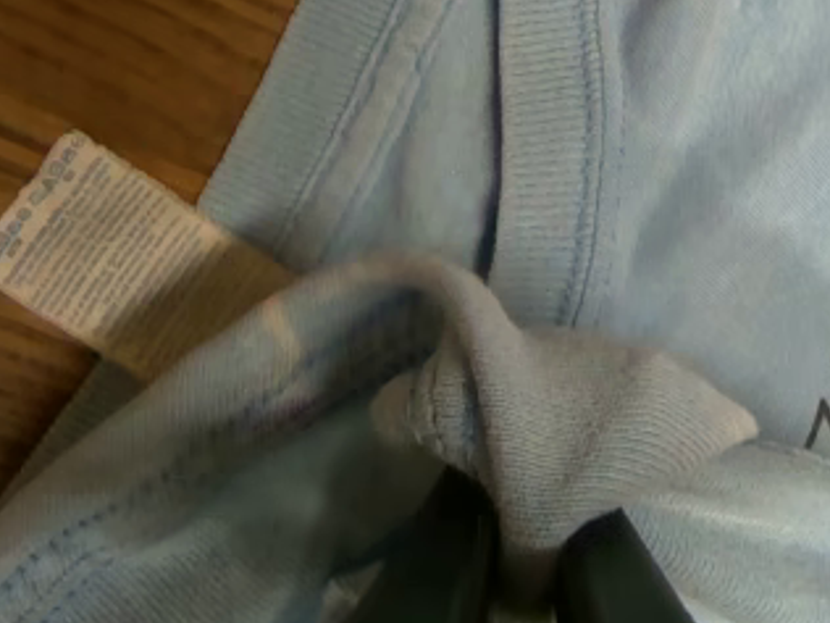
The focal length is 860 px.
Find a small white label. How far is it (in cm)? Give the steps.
Position in the image: (101, 253)
Edge pixels: (82, 340), (178, 198)
Apparent span = sqrt((178 - 82)^2 + (340 - 198)^2) = 171 px
True span ≈ 2.7 cm
Distance = focal length * true span / apparent span = 860 * 2.7 / 171 = 13.6 cm
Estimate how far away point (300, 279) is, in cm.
12.9
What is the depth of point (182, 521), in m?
0.132
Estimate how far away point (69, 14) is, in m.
0.132
